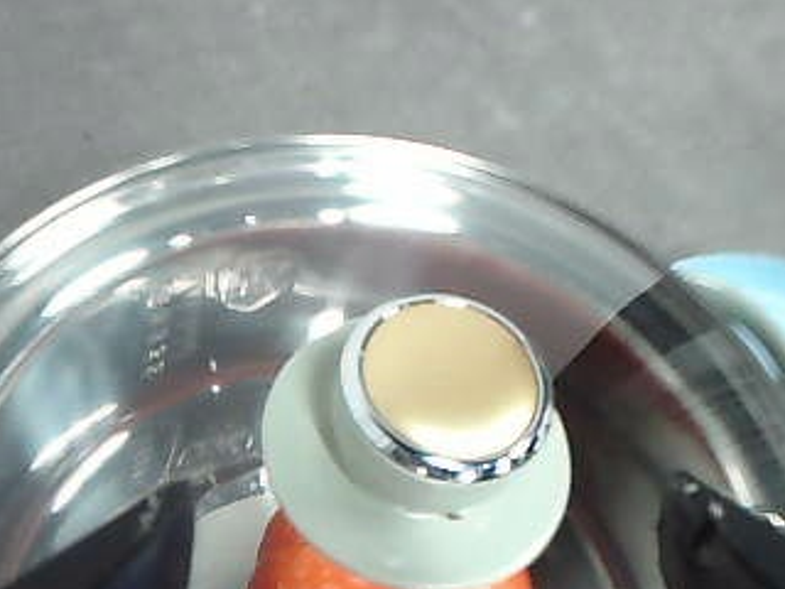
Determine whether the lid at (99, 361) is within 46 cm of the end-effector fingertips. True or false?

True

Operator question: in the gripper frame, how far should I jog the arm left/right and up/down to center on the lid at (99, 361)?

Left 9.2 cm; down 5.6 cm

